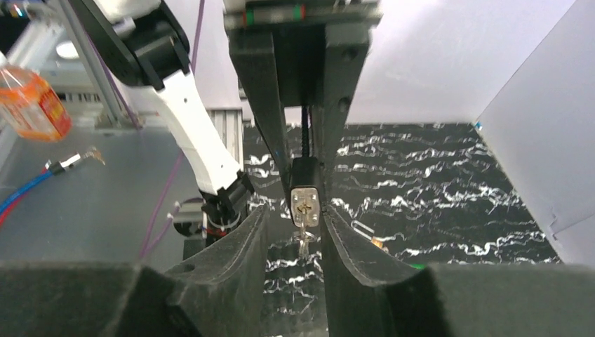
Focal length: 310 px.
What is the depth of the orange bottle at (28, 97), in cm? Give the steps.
Physical size: about 11.4 cm
Opposite edges: (5, 120), (47, 81)
Apparent size = sqrt((47 - 5)^2 + (120 - 81)^2) = 57 px
Depth = focal length * physical size / apparent size = 310 * 11.4 / 57 = 62.0 cm
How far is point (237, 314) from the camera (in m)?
0.065
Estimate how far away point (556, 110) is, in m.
0.712
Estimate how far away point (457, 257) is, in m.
0.663
